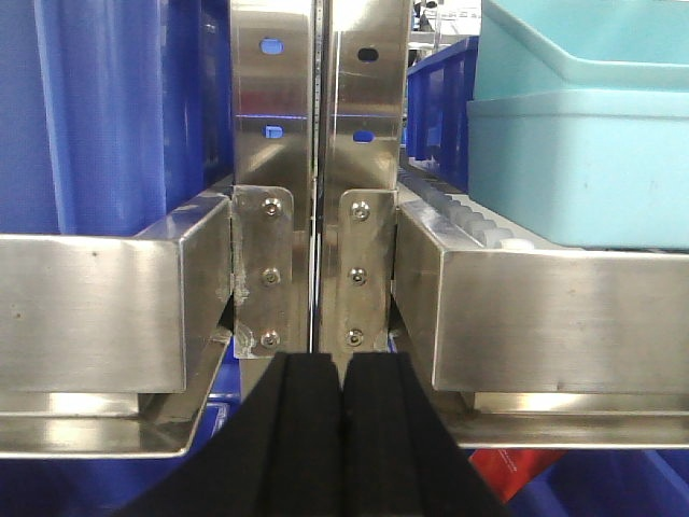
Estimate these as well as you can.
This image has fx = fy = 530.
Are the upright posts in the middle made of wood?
No, they look like metal
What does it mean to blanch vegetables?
Boil briefly, then cool in ice water
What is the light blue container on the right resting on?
The light blue container is resting on a metal shelf with small rollers.
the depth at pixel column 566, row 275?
24.0 cm.
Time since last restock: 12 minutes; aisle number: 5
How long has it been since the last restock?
It has been 12 minutes since the last restock.
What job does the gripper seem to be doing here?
Probably picking from storage bins
